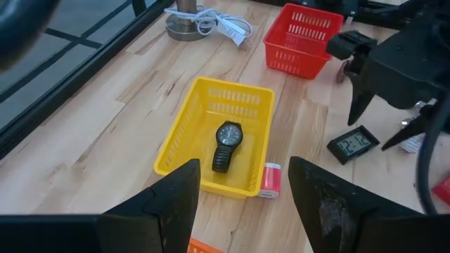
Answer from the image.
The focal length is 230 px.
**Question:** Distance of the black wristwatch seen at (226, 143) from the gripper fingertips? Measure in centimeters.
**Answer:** around 19.4 cm

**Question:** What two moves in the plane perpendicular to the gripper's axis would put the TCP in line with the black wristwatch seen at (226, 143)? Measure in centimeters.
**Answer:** left 1.1 cm and down 6.7 cm

